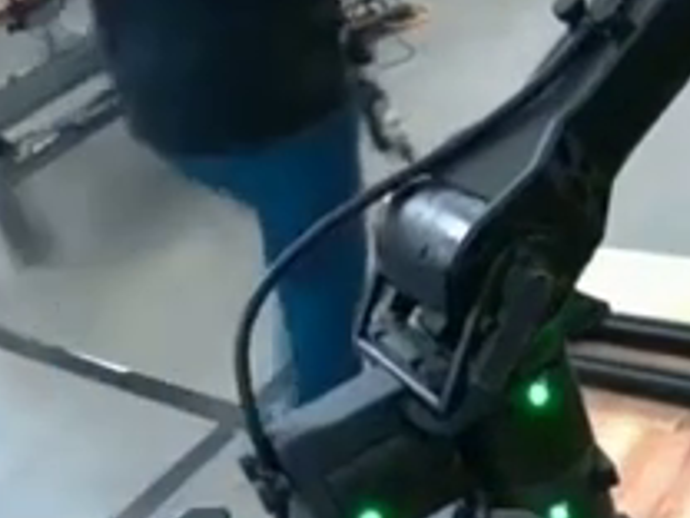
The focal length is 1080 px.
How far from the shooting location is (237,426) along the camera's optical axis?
234.6cm

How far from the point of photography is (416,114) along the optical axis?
352.9 centimetres

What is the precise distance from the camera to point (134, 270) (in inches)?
124.62

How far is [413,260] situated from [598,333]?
19.82 inches

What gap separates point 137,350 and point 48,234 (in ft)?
3.259

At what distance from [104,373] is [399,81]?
5.387 feet

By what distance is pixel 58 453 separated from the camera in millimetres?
2462

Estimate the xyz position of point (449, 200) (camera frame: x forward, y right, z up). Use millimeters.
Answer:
(409, 38, 21)

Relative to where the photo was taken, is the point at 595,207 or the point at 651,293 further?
the point at 651,293

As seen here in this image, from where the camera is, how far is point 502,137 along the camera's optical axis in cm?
41.6

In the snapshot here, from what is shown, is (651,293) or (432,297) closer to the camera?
(432,297)

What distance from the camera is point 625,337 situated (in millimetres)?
866

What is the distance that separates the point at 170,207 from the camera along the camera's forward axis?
3477 millimetres

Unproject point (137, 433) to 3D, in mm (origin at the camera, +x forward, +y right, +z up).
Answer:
(2434, -481, -402)

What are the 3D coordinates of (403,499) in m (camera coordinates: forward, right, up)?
(0.410, 0.022, -0.093)

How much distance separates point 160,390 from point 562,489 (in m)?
2.216

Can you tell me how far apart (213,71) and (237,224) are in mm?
1726

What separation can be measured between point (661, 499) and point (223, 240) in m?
2.523

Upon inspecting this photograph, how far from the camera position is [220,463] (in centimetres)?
224.5

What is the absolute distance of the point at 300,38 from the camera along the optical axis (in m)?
1.535
